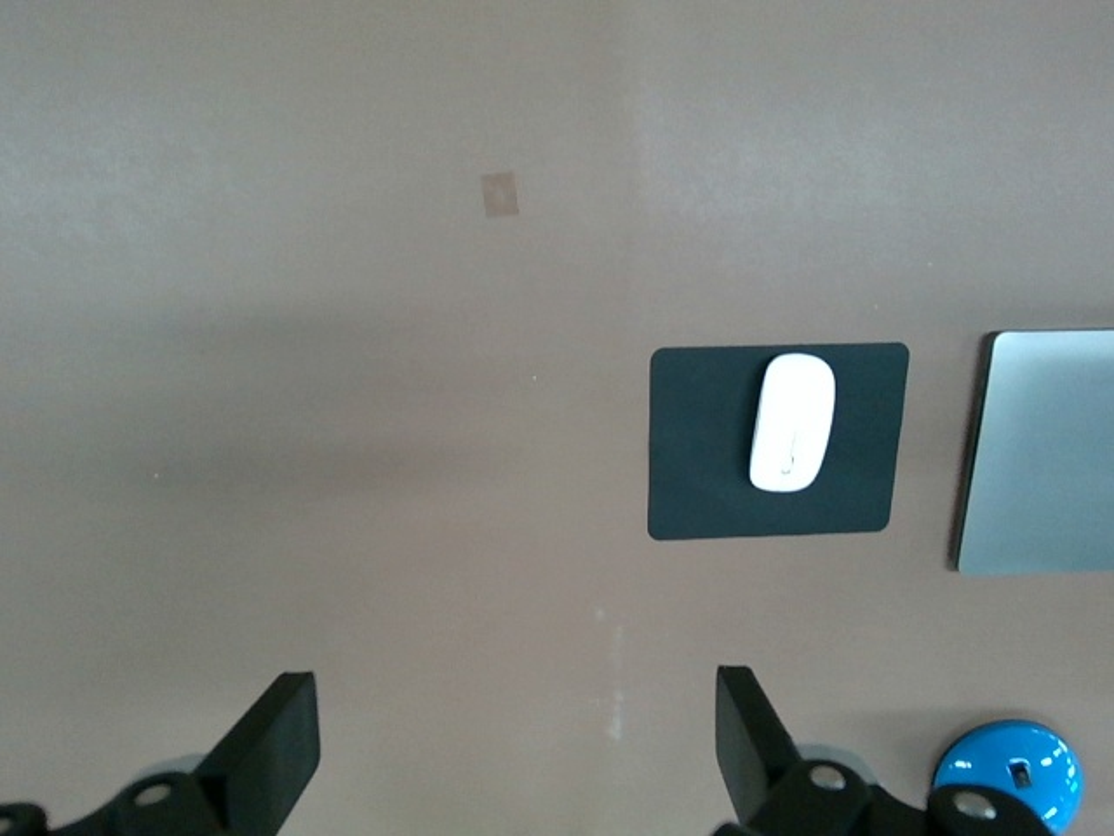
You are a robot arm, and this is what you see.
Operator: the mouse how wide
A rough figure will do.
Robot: About 61 millimeters, judging by the image.
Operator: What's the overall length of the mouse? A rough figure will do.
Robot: Approximately 112 millimeters.
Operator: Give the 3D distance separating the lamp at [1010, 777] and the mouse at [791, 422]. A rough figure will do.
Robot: Close to 417 millimeters.
